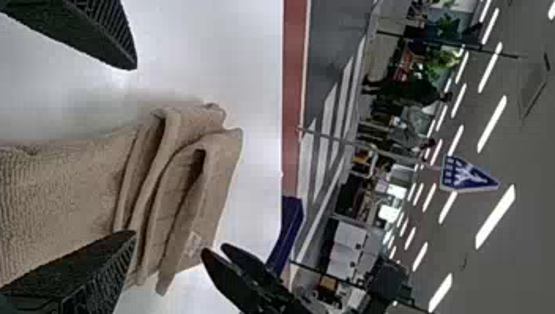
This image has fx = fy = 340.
Can you see whether the surface at <541, 160> or the surface at <435, 267> is farther from the camera? -> The surface at <435, 267>.
between the surface at <319, 186> and the surface at <546, 265> which is further from camera -> The surface at <319, 186>.
Less than 0.1 m between the lens and the surface at <10, 144>? -> Nope.
Is the surface at <275, 221> nearer to the camera than the surface at <330, 168>, or the other way round? -> The surface at <275, 221>.
